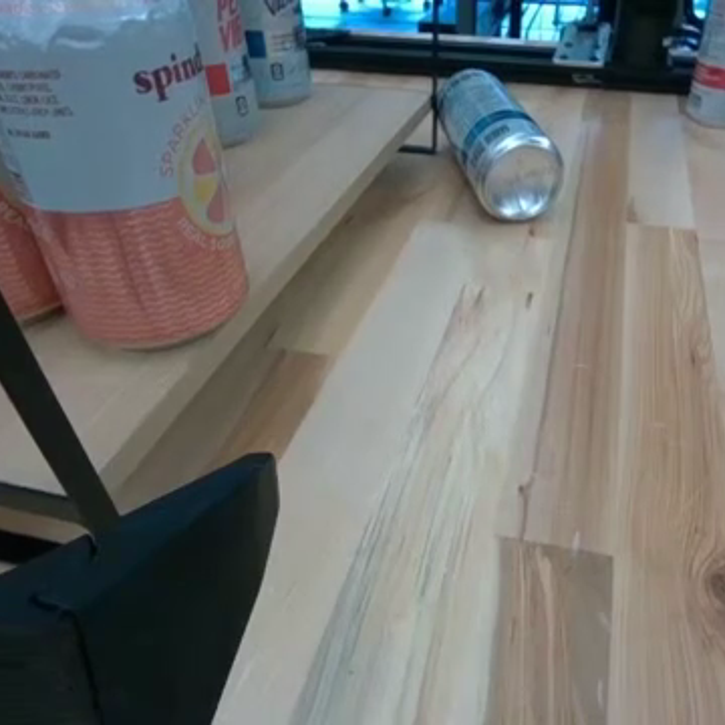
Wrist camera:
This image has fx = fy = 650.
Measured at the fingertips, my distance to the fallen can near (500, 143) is 34.3 cm.
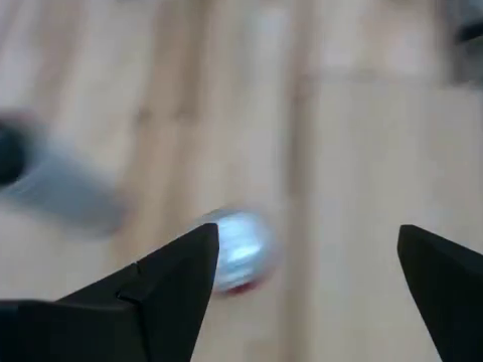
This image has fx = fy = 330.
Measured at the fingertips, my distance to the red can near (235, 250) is 11.5 cm.
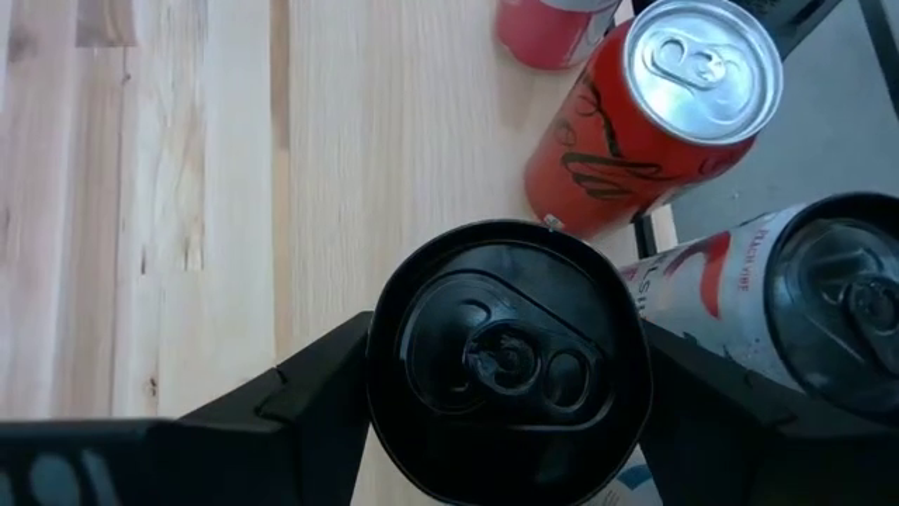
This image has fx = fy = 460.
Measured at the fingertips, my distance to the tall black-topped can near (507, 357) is 2.2 cm.
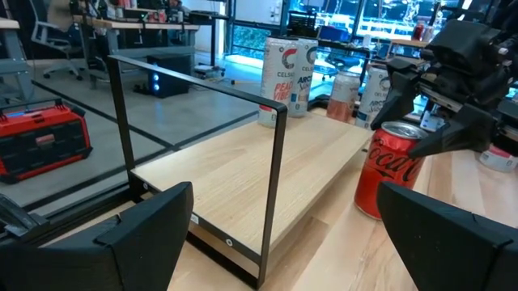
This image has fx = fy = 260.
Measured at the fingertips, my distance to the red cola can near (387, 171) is 26.2 cm.
